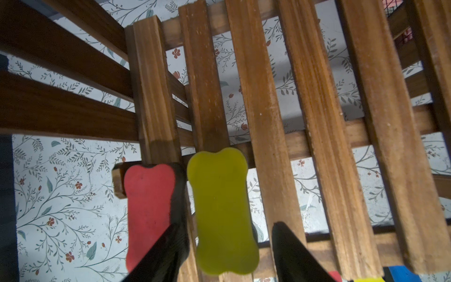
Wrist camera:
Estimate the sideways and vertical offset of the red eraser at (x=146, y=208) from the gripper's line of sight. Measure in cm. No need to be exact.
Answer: 5 centimetres to the left / 0 centimetres up
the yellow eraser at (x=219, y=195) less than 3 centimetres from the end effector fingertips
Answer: Yep
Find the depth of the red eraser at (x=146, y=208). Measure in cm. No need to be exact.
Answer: 10 centimetres
